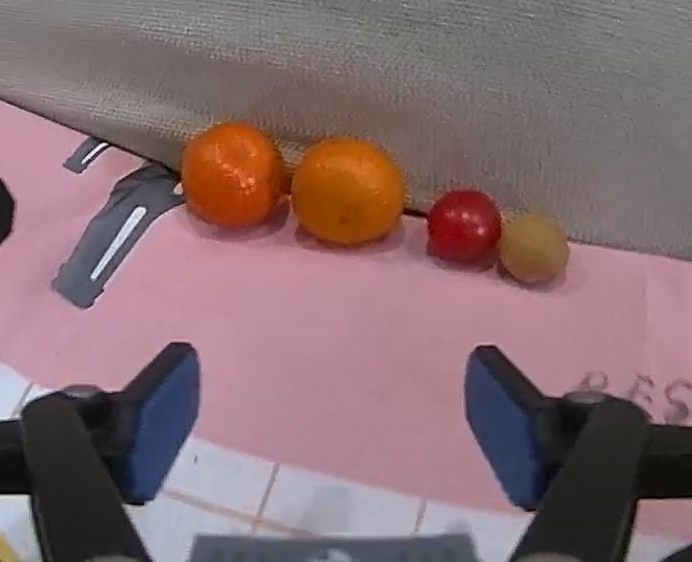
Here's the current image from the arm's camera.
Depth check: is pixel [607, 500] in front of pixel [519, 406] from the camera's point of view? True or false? True.
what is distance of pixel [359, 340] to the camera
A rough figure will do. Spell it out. Twenty-six centimetres.
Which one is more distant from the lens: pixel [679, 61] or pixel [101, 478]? Pixel [679, 61].
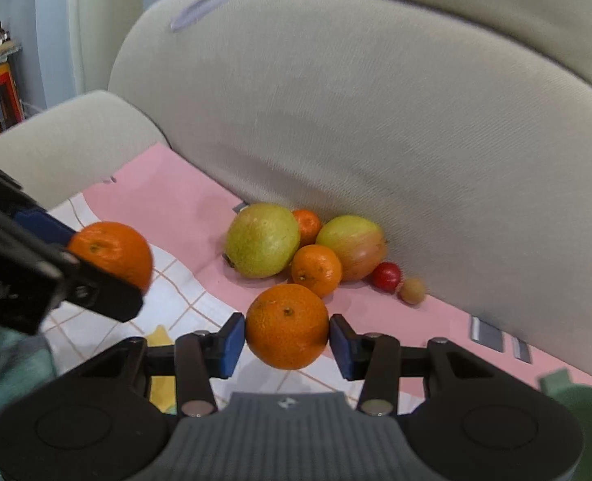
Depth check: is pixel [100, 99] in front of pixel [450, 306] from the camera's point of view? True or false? False.
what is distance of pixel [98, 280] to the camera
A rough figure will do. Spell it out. Nine centimetres.
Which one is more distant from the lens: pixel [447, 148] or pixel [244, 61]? Pixel [244, 61].
